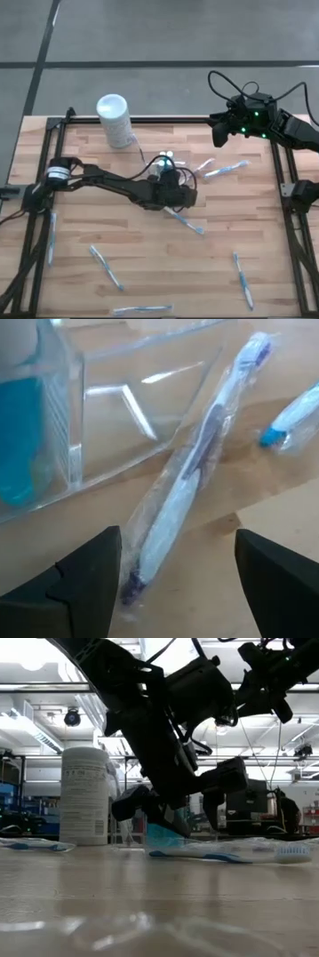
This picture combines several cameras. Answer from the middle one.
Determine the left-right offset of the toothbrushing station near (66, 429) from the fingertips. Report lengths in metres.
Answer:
0.053 m to the left, more or less.
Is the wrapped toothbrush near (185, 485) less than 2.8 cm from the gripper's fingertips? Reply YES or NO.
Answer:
NO.
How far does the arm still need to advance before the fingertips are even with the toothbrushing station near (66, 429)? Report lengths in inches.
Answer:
It's 2.1 in.
